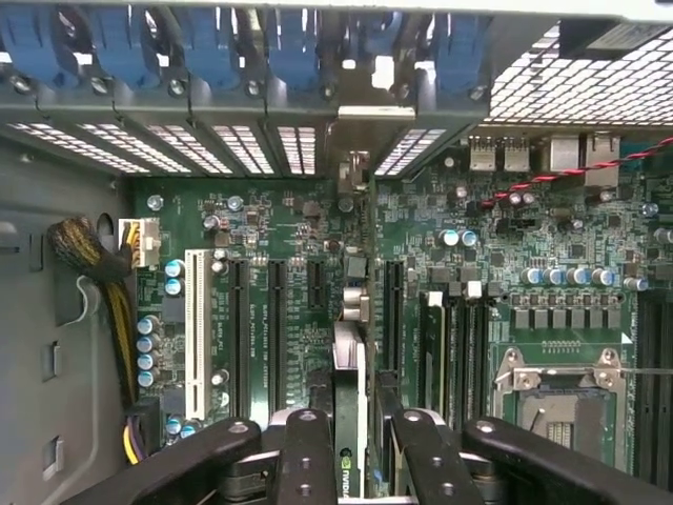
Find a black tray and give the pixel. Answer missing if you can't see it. missing
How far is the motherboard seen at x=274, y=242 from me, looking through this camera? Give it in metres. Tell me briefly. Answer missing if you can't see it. The motherboard seen at x=274, y=242 is at a depth of 0.220 m.
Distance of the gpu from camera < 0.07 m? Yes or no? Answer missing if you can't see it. no
